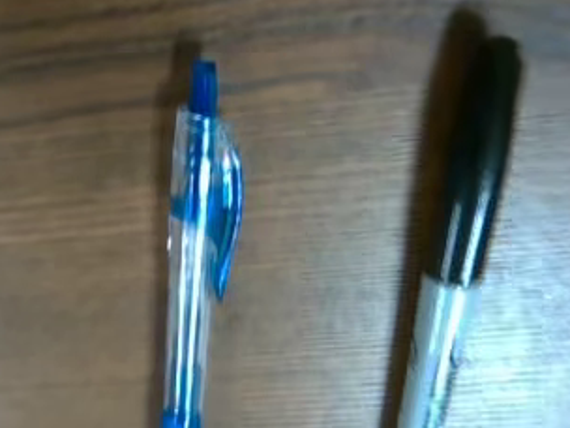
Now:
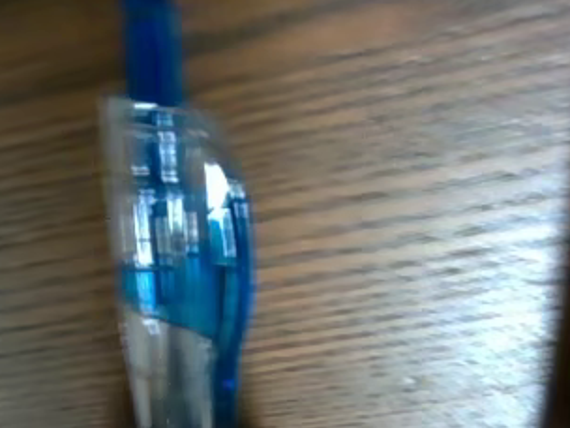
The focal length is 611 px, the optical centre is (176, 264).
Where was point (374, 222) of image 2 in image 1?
[307, 191]
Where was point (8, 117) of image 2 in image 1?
[121, 116]
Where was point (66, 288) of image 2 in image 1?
[136, 214]
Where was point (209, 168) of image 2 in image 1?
[225, 151]
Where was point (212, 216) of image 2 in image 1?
[224, 176]
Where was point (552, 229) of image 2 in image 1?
[400, 202]
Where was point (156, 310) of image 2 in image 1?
[190, 223]
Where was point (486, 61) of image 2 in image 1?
[366, 112]
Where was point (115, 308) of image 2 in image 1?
[161, 229]
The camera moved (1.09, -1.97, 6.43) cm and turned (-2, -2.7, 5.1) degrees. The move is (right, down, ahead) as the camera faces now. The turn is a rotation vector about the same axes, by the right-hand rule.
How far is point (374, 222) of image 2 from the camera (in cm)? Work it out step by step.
Match in image 1: (307, 191)
Lens distortion: small
Without the rotation = (307, 191) rotated by (2, 2.7, -5.1) degrees = (330, 155)
Disparity in y = 155 - 222 = -67 px
Pixels from centre = 155 - 264 = -109 px
Depth = (focal length × move down - pixels from centre × move ahead) / disparity = (611 × (-1.97) - (-109) × 6.43) / (-67) = (-1203.67 - (-700.87)) / (-67) = -502.8 / (-67) = 7.5 cm
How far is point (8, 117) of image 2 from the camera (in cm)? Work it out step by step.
Match in image 1: (121, 116)
Lens distortion: small
Without the rotation = (121, 116) rotated by (2, 2.7, -5.1) degrees = (136, 98)
Disparity in x = 136 - 8 = 128 px
Pixels from centre = 136 - 176 = -40 px
Depth = (focal length × move right - pixels from centre × move ahead) / disparity = (611 × 1.09 - (-40) × 6.43) / 128 = (665.99 - (-257.2)) / 128 = 923.19 / 128 = 7.2 cm
